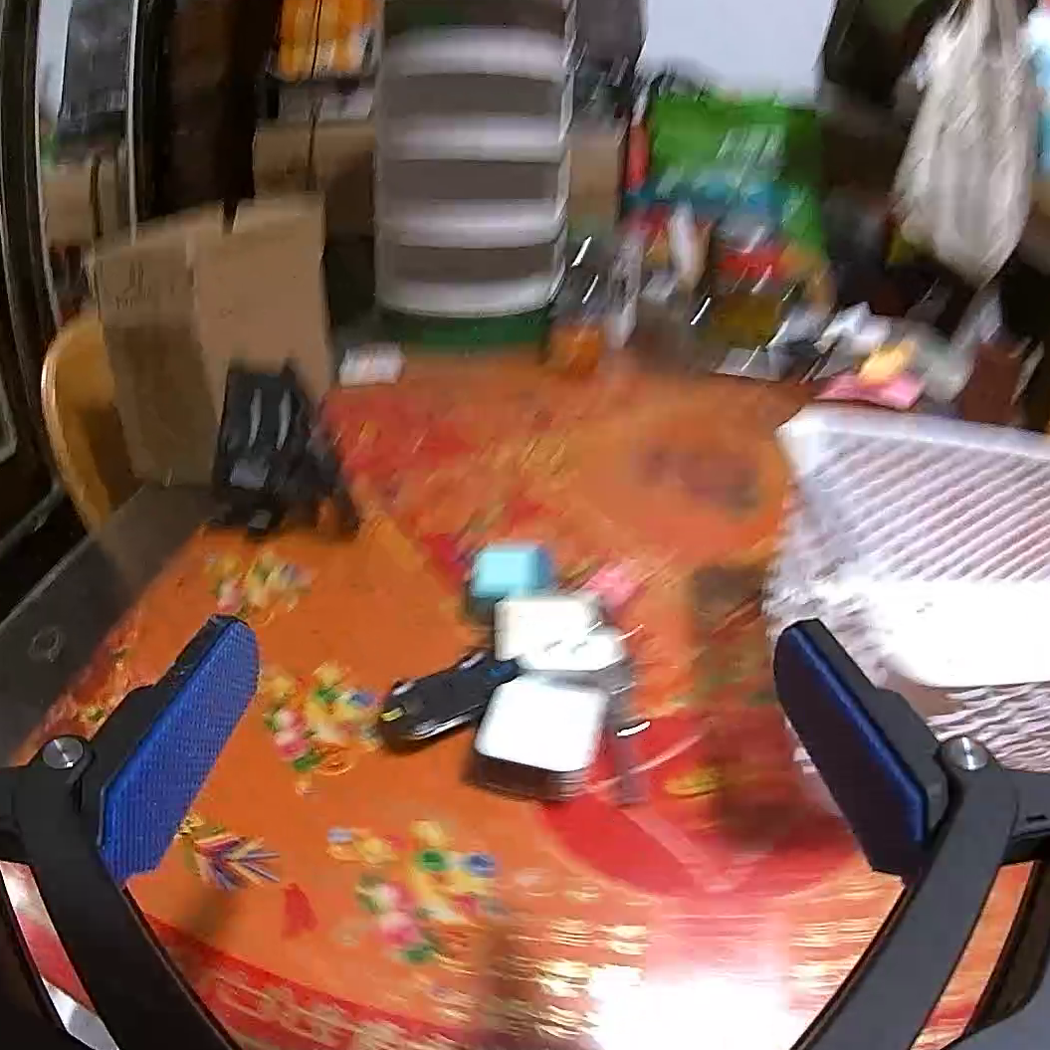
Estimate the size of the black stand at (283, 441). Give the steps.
Physical size ~ 12.1 cm
Opposite edges: (281, 363), (286, 525)
Apparent size = sqrt((286 - 281)**2 + (525 - 363)**2) = 162 px
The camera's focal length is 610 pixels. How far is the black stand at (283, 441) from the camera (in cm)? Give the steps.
Depth = focal length * physical size / apparent size = 610 * 12.1 / 162 = 45.6 cm
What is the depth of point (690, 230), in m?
1.196
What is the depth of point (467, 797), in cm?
25.6
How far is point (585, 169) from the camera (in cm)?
108.9
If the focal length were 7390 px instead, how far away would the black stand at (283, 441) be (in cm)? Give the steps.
Depth = focal length * physical size / apparent size = 7390 * 12.1 / 162 = 552.0 cm
